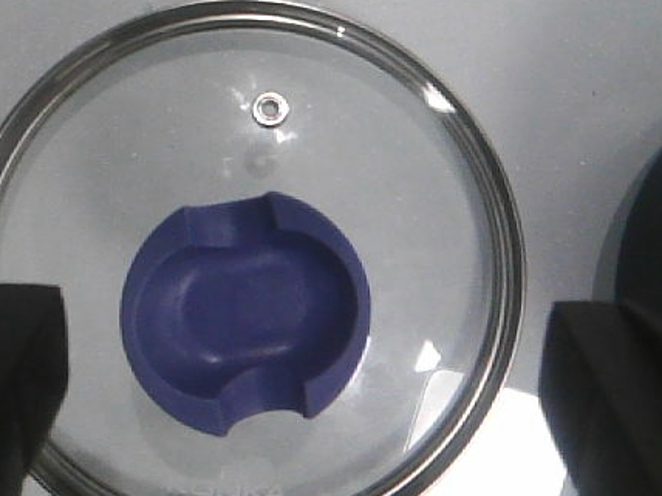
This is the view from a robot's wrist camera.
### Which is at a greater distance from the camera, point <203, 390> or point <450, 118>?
Point <450, 118>.

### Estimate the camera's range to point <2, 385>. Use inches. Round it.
3in.

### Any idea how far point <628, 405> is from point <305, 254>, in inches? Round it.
5in.

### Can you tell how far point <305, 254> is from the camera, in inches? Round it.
8in.

